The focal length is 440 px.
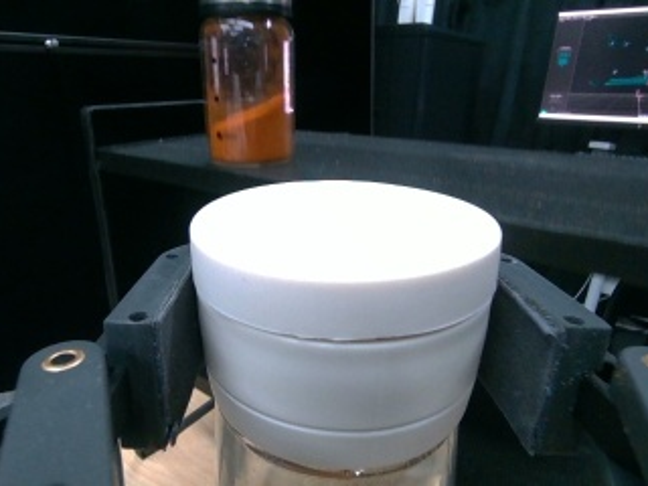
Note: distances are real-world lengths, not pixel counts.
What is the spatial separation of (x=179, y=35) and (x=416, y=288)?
1.274 meters

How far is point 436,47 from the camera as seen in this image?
1.486 meters

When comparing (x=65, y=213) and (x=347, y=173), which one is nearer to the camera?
(x=347, y=173)

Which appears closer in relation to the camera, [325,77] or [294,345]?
[294,345]

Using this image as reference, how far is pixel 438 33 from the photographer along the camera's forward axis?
1464mm

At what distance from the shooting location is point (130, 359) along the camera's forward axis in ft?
0.224

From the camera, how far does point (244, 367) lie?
0.069m

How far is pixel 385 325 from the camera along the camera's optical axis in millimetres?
63

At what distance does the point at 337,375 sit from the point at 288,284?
0.016 m

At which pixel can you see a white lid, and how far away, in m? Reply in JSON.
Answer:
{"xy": [345, 312], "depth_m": 0.061}

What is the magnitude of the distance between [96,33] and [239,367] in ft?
3.737

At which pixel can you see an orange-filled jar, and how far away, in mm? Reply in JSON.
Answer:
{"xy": [248, 84], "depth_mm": 224}

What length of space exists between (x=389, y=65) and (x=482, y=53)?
56.1cm

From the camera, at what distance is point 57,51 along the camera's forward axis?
89.6 centimetres

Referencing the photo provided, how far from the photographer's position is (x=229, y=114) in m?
0.227

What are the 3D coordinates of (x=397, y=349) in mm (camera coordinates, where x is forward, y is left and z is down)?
(64, -11, 15)

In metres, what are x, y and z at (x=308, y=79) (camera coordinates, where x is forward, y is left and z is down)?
(1.318, 0.047, -0.489)

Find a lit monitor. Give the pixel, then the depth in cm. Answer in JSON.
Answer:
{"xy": [640, 65], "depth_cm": 137.3}

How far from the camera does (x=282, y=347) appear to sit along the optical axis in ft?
0.212

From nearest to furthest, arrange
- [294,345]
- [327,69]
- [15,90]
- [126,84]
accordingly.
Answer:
[294,345] < [15,90] < [126,84] < [327,69]
